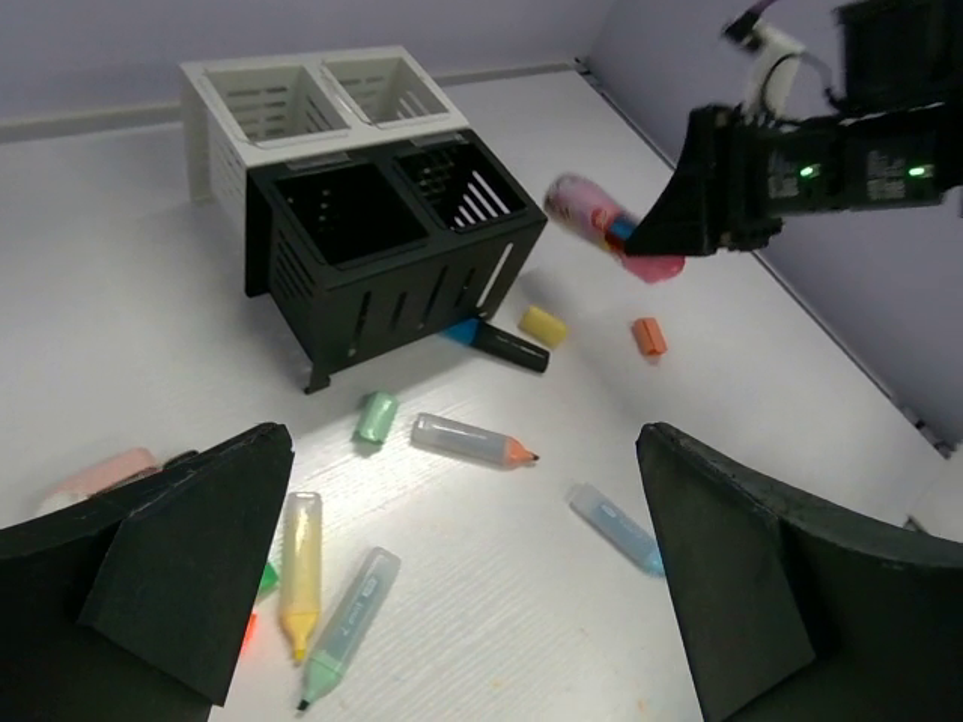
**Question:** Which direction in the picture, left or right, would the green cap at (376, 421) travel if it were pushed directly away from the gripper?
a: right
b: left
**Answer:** b

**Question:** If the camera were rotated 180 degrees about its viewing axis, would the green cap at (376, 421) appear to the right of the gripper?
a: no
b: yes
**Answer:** b

